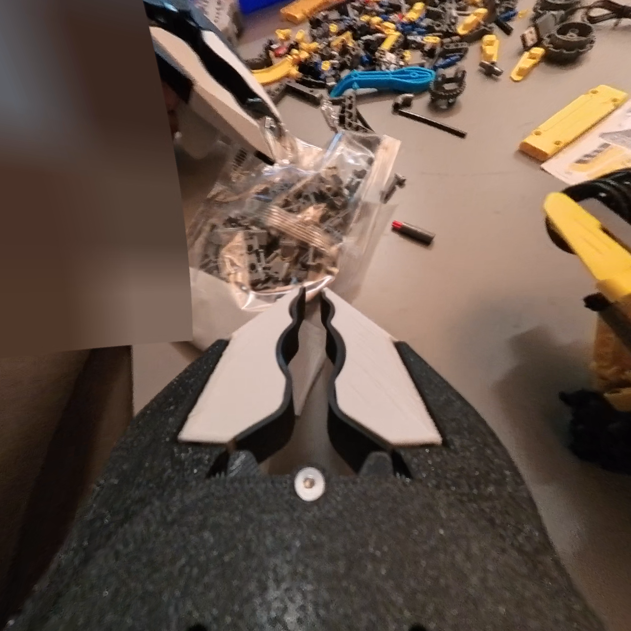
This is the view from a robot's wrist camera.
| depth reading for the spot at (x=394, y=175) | 21.7 centimetres |
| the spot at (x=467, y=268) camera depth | 17.7 centimetres |
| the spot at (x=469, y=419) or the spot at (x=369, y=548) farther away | The spot at (x=469, y=419) |
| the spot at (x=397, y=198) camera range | 20.8 centimetres |
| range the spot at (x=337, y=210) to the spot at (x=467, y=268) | 9.5 centimetres |
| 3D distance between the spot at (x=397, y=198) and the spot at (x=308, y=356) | 14.3 centimetres |
